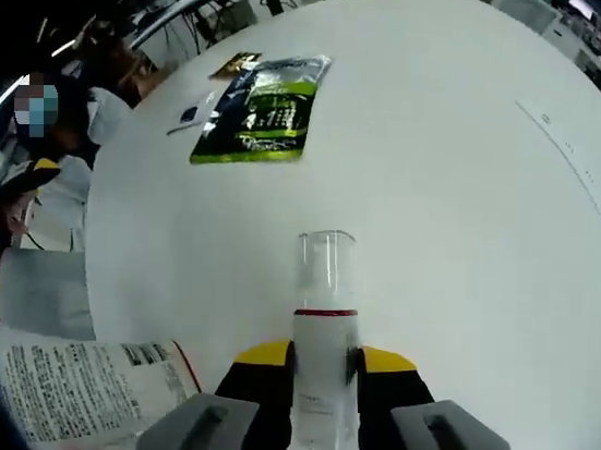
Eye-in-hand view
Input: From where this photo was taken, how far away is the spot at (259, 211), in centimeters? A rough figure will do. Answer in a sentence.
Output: Looking through the camera, the spot at (259, 211) is about 16 centimeters away.
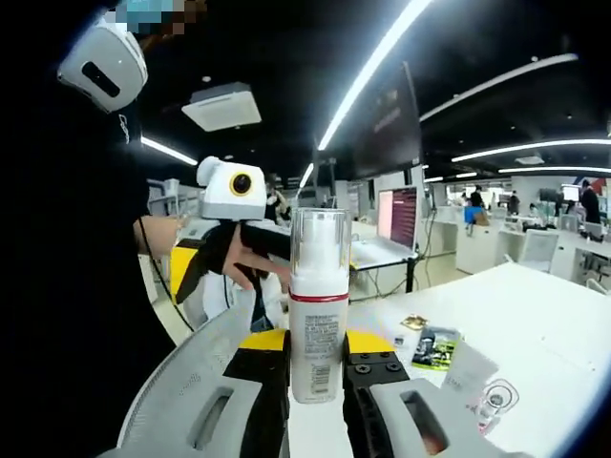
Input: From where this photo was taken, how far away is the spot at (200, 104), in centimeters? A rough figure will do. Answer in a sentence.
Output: Looking through the camera, the spot at (200, 104) is about 177 centimeters away.
